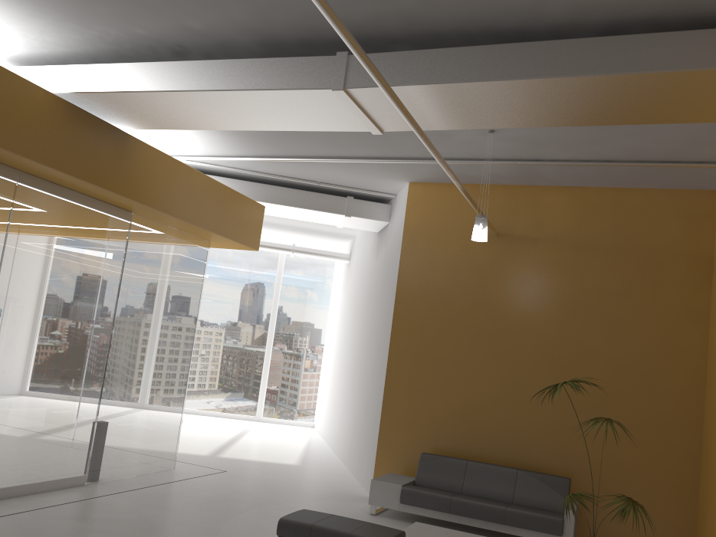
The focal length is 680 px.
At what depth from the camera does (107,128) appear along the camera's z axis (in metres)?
7.22

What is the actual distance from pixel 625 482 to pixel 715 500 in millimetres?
1601

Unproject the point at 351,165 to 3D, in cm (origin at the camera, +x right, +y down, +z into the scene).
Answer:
(-9, -143, 949)

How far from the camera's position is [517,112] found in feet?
18.6

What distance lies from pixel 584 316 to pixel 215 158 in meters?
5.57

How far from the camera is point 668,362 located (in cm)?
833

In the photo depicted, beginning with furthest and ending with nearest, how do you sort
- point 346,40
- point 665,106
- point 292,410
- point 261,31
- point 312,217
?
point 292,410, point 312,217, point 261,31, point 665,106, point 346,40

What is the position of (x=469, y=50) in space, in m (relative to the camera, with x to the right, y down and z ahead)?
(0.86, -1.67, 5.23)

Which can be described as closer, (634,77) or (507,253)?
(634,77)

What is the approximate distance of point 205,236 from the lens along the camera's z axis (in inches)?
376

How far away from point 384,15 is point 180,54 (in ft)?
7.37

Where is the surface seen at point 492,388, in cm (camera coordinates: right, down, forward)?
(179, 160, 903)

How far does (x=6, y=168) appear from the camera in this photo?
667cm

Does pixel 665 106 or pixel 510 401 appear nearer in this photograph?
pixel 665 106

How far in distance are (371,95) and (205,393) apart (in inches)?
504

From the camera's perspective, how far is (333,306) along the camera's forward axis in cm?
1692

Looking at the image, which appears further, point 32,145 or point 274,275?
point 274,275

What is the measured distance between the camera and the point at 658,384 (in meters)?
8.34

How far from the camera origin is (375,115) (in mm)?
6073

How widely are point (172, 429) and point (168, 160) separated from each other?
12.4ft

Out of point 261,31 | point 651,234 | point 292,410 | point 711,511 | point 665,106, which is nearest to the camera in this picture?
point 665,106

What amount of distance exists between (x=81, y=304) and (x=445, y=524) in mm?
5045

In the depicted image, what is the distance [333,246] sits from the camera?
16.6 m
